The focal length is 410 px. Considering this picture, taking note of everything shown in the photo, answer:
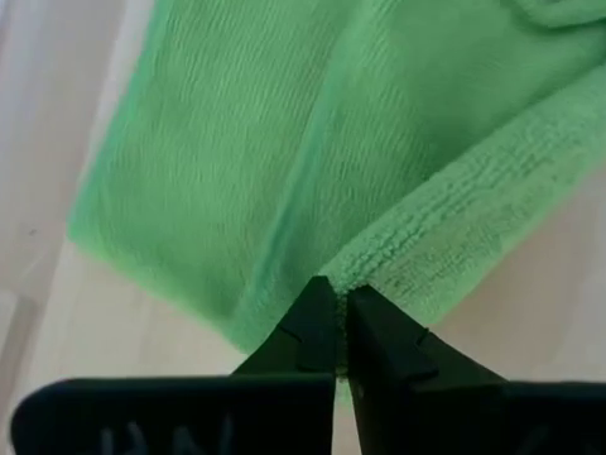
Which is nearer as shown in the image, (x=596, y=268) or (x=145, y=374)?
(x=596, y=268)

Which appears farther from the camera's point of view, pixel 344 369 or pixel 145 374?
pixel 145 374

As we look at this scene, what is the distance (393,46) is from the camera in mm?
142

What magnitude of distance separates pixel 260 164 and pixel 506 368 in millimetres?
115

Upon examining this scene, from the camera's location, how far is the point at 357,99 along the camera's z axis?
5.70 inches

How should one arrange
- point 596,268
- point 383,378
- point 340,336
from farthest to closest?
1. point 596,268
2. point 340,336
3. point 383,378

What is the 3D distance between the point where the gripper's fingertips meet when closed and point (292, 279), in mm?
44

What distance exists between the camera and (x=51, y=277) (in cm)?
16.7

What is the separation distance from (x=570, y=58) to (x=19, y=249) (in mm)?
218

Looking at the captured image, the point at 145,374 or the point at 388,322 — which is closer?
the point at 388,322

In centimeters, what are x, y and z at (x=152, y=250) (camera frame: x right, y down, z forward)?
(-5.8, 0.9, 15.7)

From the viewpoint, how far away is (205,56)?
0.492ft

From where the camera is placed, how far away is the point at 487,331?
144mm

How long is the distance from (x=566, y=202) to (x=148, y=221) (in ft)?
0.49

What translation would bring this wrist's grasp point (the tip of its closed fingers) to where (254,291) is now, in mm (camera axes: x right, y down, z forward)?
(-28, 3, 42)

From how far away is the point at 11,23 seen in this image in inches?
6.42

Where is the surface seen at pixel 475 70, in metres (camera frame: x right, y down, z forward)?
(0.059, -0.054, 0.140)

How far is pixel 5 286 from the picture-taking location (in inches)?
6.69

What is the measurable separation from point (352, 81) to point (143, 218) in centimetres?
9.3

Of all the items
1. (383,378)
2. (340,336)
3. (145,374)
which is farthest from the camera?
(145,374)

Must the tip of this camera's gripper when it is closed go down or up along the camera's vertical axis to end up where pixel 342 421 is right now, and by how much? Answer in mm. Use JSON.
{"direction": "down", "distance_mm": 53}

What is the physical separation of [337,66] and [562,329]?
0.397ft

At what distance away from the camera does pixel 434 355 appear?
6.5 centimetres

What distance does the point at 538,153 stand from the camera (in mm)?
106

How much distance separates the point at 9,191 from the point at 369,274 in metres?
0.15

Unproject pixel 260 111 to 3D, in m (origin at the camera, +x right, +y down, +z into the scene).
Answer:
(-0.016, -0.043, 0.152)

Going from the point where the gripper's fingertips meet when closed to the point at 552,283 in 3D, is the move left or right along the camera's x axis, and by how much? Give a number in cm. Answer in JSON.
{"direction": "right", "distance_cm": 7.7}
